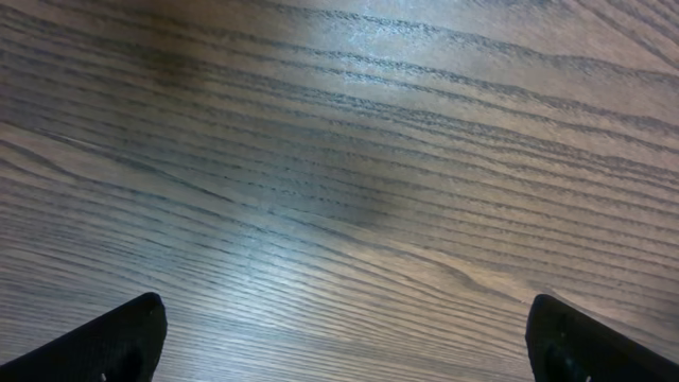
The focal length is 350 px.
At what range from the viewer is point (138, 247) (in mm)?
155

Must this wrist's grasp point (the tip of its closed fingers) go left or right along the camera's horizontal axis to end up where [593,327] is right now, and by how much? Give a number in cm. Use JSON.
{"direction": "right", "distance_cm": 5.4}

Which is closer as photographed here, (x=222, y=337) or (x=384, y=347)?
(x=222, y=337)

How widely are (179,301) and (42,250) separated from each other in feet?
0.203

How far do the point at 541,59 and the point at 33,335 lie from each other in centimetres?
26.8

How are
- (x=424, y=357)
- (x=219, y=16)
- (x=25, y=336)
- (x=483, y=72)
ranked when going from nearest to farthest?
1. (x=219, y=16)
2. (x=483, y=72)
3. (x=25, y=336)
4. (x=424, y=357)

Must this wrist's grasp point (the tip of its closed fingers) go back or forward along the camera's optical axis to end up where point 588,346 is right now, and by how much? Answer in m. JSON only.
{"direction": "back", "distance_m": 0.026}

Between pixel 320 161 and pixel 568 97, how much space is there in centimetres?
11.3

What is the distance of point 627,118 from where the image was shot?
159 millimetres

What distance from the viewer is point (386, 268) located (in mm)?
179

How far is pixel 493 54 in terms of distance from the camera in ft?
0.453

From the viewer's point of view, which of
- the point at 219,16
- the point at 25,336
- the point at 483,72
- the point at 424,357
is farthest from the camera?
the point at 424,357

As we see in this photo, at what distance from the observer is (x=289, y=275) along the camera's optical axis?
0.566ft

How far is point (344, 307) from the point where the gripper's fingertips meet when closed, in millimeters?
96

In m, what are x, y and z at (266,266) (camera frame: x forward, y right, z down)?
(0.169, -0.036, 0.037)

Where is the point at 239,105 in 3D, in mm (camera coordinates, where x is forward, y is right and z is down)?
(134, -39, -34)

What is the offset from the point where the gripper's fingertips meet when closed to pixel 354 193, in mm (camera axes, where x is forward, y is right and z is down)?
(62, 7, -33)

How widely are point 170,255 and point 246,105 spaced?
0.080 m

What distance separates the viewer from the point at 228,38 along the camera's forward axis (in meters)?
0.123

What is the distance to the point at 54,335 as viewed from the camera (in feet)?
0.558

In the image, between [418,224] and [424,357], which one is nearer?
[418,224]

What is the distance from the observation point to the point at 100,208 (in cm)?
14.4

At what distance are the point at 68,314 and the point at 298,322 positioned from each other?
4.42 inches

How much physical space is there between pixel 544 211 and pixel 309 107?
0.132m

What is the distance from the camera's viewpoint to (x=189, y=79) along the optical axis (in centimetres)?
12.7

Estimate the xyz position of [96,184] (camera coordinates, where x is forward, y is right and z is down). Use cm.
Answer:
(14.0, -10.0, -0.3)

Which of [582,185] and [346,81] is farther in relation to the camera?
[582,185]
